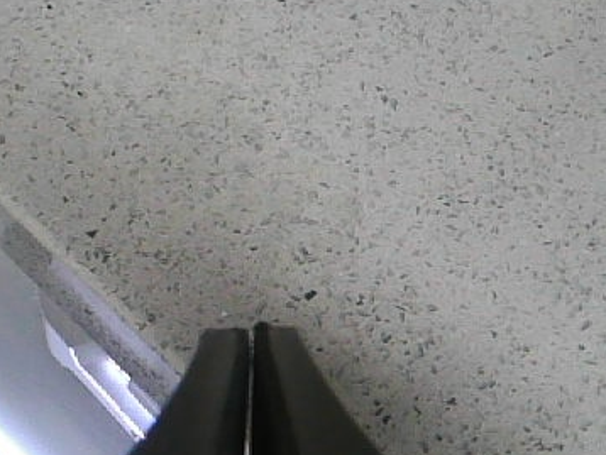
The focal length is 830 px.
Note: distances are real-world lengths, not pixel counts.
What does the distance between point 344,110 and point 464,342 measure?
0.087 meters

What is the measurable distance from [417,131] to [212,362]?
194 mm

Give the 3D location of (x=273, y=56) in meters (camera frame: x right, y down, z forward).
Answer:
(-0.010, -0.060, 0.288)

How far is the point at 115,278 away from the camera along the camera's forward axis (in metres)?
0.235

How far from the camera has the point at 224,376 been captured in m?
0.097

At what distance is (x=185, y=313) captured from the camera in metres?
0.234

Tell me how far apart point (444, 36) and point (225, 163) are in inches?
4.01

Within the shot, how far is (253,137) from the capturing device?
0.269m

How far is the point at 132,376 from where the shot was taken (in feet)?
0.812

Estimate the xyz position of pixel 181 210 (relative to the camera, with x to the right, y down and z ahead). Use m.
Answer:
(-0.037, -0.005, 0.250)

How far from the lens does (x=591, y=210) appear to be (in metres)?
0.278

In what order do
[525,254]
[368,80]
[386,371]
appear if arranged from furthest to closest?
1. [368,80]
2. [525,254]
3. [386,371]

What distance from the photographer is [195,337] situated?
0.230m

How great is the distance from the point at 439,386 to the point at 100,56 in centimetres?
15.1

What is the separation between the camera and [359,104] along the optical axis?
0.284 metres

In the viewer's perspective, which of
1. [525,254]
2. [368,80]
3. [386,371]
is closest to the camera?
[386,371]

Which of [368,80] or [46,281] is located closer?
[46,281]

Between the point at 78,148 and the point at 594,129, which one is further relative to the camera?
the point at 594,129

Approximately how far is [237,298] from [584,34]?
0.177m

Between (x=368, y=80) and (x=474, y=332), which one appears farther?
(x=368, y=80)

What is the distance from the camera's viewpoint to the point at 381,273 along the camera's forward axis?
9.90 inches

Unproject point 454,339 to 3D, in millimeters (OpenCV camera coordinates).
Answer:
(43, 32, 245)
